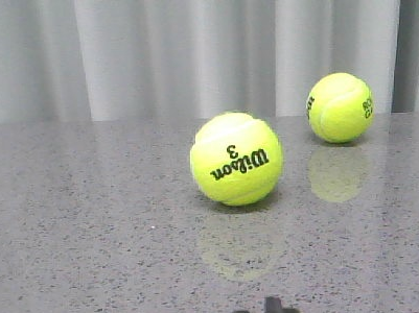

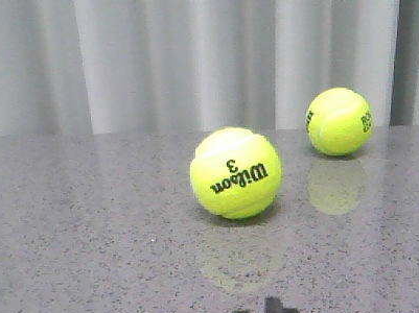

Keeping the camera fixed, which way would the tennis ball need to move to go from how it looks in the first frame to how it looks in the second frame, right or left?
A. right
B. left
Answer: B. left
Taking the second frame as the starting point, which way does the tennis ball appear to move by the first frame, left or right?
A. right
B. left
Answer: A. right
